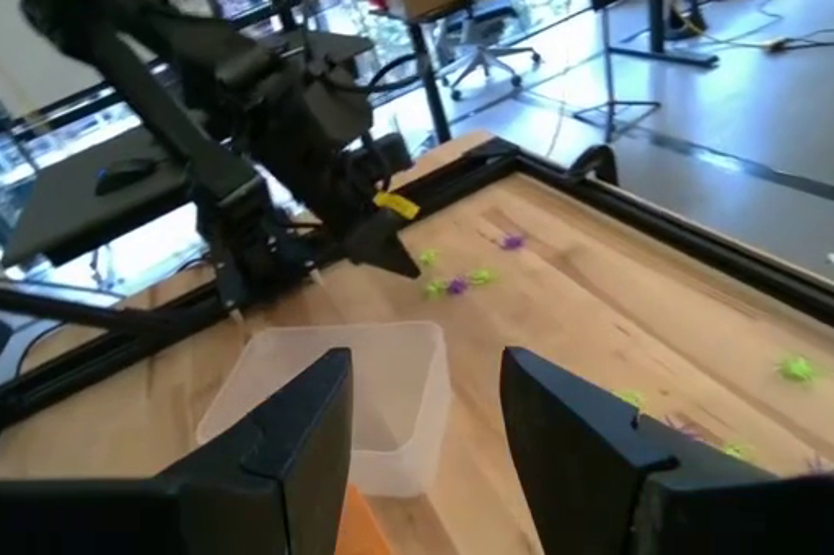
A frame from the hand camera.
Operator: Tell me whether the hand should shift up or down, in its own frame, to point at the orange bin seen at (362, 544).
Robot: Down
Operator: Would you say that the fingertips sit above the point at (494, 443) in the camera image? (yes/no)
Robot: Yes
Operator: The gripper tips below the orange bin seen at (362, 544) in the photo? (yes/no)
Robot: No
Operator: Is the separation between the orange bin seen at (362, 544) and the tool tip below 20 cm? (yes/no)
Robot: No
